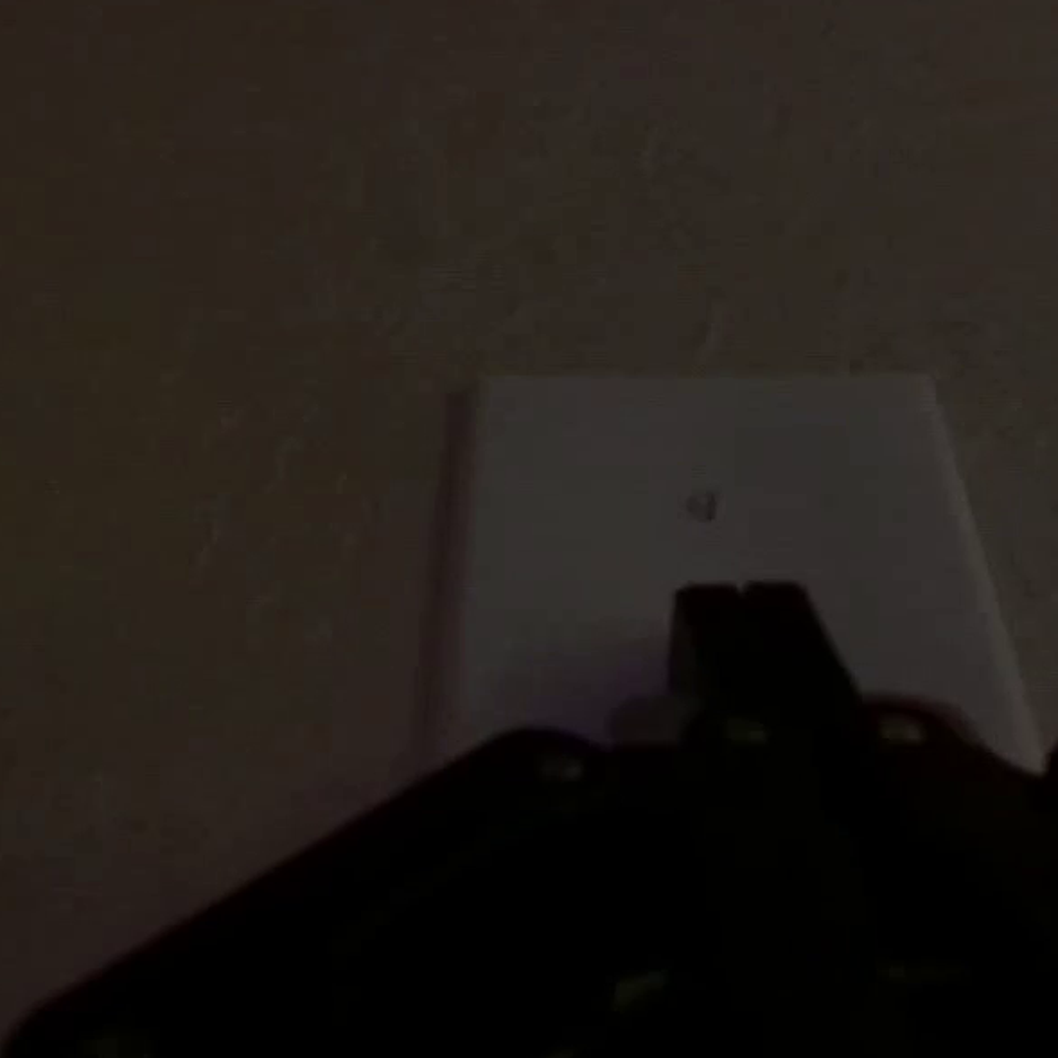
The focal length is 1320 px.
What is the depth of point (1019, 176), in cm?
26.5
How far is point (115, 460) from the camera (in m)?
0.220
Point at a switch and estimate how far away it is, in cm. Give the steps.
Pixel: (712, 550)
Edges: (437, 570), (988, 570)
Apparent size = 988 - 437 = 551 px
True size ≈ 8.2 cm
Depth = focal length · true size / apparent size = 1320 · 8.2 / 551 = 19.6 cm
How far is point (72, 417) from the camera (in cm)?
22.8
